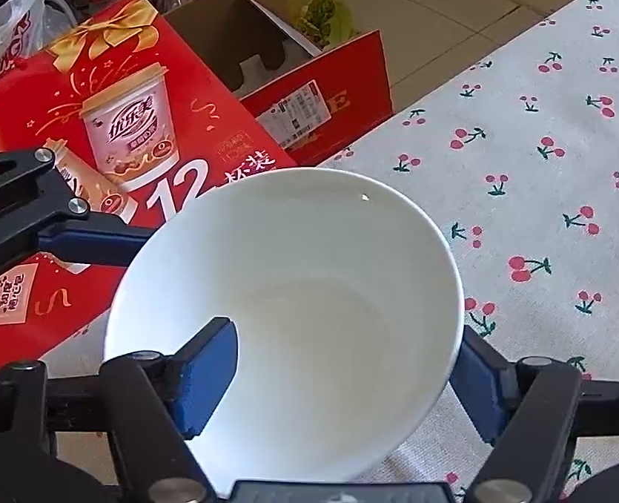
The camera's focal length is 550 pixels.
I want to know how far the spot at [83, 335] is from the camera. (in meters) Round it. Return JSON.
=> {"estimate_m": 0.24}
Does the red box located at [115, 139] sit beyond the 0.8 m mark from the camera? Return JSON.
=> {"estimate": false}
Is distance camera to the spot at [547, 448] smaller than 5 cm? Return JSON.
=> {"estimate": false}
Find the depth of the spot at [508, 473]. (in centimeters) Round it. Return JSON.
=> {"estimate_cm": 6}
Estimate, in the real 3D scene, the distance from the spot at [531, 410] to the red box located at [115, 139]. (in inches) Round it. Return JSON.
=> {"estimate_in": 13}
